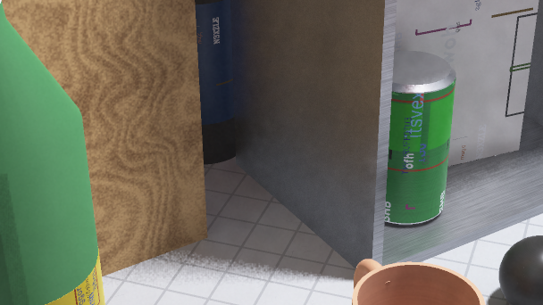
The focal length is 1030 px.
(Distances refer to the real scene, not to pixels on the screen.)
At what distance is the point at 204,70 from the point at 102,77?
6.95 inches

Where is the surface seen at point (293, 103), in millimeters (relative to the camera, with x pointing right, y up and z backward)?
(17, 37, -781)

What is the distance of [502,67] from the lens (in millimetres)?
845

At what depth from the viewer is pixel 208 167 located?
897 mm

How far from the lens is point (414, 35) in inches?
31.34

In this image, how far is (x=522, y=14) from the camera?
82.7 cm

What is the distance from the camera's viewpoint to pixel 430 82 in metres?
0.74

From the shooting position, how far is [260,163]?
0.86 meters

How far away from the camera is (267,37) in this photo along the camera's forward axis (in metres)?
0.79

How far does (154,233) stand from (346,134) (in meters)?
0.17

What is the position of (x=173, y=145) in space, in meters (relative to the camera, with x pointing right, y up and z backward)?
(-0.071, 0.005, -0.747)

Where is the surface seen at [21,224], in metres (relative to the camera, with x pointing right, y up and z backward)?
(-0.114, -0.033, -0.464)

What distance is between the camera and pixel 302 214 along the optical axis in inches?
32.23

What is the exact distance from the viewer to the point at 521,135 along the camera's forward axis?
0.92 meters
